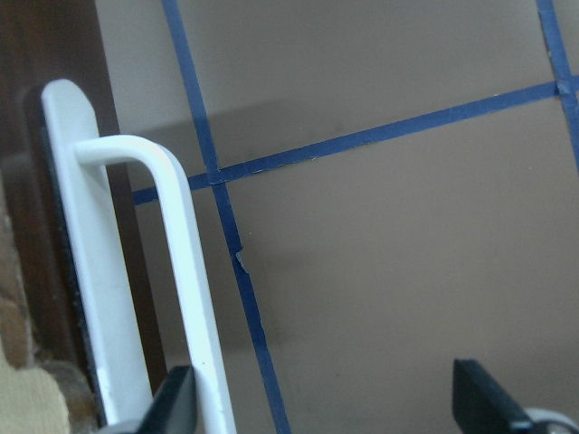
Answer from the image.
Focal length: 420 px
Q1. Aligning with the handle near x=81, y=153. Lateral correction? Vertical correction (millimeters)? Number only. Count left and down as positive.
A1. (79, -82)

Q2. Checking: how far is the handle near x=81, y=153 from my camera right now (millimeters)? Number only.
A2. 134

